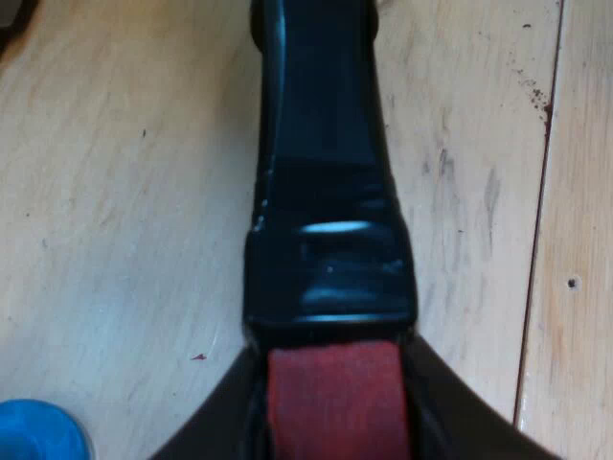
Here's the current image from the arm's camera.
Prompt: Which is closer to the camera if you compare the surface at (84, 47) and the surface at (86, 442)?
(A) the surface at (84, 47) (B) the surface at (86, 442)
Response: (B)

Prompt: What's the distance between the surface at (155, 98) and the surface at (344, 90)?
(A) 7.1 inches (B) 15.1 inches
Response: (A)

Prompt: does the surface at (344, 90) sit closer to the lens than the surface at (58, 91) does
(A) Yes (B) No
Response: (A)

